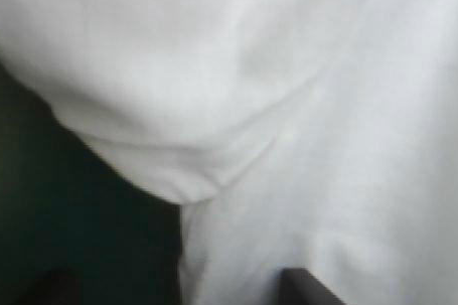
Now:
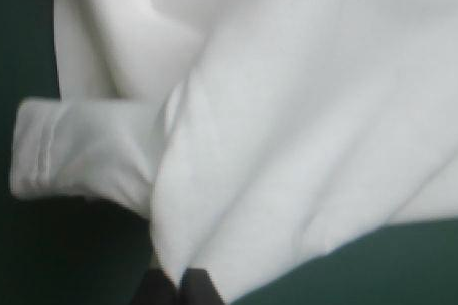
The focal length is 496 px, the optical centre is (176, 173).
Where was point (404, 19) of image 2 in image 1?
out of view
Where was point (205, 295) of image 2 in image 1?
on the gripper
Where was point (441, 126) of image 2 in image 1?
out of view
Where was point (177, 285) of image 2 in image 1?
on the gripper
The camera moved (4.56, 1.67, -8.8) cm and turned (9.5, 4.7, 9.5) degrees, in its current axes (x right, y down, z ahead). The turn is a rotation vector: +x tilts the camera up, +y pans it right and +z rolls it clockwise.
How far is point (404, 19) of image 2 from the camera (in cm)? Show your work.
Same point in image 1: out of view, so can't triangulate
Depth ≈ 20.7 cm
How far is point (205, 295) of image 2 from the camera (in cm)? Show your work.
Same point in image 1: it moves with the camera, so can't triangulate
Depth ≈ 10.0 cm
